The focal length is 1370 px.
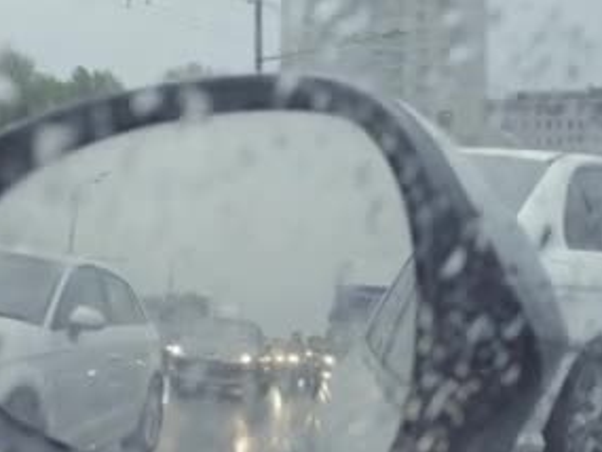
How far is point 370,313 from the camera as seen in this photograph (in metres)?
2.97

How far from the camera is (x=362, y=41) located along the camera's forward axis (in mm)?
7382

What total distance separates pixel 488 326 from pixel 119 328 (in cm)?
103

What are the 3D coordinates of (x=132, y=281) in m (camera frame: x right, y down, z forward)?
(-0.37, 0.12, 3.00)

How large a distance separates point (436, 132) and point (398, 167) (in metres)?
0.17

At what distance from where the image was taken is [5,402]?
356 cm

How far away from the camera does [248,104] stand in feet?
10.4

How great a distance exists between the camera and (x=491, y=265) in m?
2.45

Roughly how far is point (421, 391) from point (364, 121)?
1.95ft

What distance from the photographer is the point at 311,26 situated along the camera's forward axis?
903 cm

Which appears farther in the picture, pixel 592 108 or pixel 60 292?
pixel 592 108

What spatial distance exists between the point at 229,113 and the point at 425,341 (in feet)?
2.69

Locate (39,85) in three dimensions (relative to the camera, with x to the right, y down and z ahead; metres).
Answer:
(-1.83, -0.98, 9.51)

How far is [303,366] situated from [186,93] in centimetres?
77

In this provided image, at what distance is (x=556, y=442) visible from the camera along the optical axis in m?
3.55

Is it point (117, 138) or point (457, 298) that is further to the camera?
point (117, 138)

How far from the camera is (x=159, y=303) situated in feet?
9.59

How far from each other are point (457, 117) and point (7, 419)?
6.00 feet

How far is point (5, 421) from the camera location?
343 cm

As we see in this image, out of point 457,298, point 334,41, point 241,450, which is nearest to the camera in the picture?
point 457,298

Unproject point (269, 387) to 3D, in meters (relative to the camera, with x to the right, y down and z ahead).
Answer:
(-0.07, 0.34, 2.89)

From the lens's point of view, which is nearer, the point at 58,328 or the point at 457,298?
the point at 457,298

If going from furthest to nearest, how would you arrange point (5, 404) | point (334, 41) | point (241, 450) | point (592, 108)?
1. point (334, 41)
2. point (592, 108)
3. point (5, 404)
4. point (241, 450)
